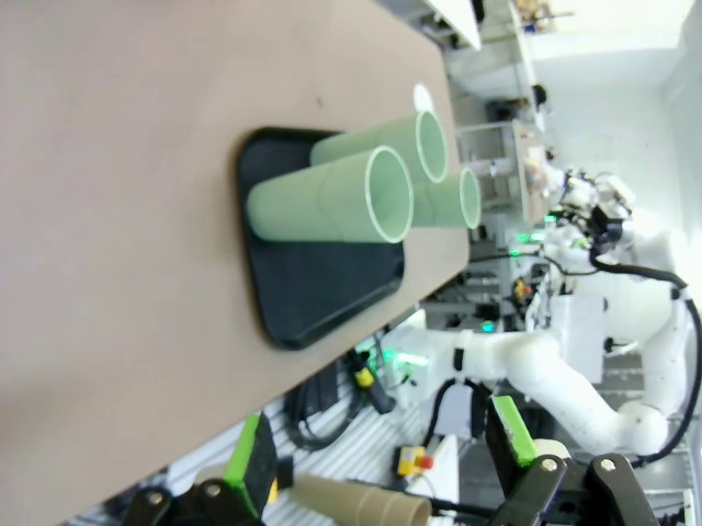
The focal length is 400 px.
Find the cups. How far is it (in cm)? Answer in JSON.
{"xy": [330, 199], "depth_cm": 34.0}
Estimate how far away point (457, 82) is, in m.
3.408
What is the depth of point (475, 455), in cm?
324.3
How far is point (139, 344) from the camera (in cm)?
31.0
